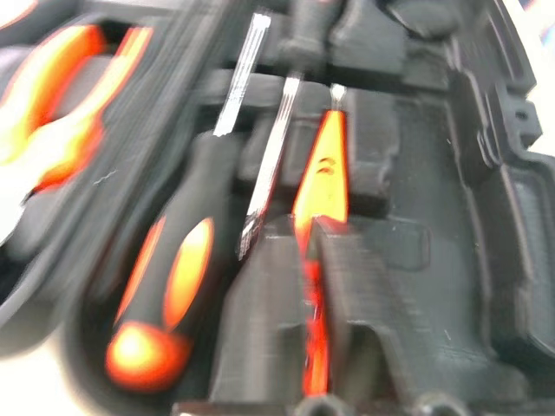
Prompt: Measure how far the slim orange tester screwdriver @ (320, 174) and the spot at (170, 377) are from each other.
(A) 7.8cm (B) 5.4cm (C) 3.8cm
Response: (A) 7.8cm

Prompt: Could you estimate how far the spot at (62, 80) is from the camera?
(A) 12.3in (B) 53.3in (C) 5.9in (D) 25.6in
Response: (C) 5.9in

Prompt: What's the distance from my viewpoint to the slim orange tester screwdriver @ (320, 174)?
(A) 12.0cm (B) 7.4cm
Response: (A) 12.0cm

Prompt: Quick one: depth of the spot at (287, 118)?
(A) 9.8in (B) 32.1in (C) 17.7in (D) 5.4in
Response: (D) 5.4in

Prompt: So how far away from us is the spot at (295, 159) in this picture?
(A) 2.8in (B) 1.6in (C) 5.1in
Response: (C) 5.1in

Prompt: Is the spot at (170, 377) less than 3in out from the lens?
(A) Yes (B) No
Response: (B) No

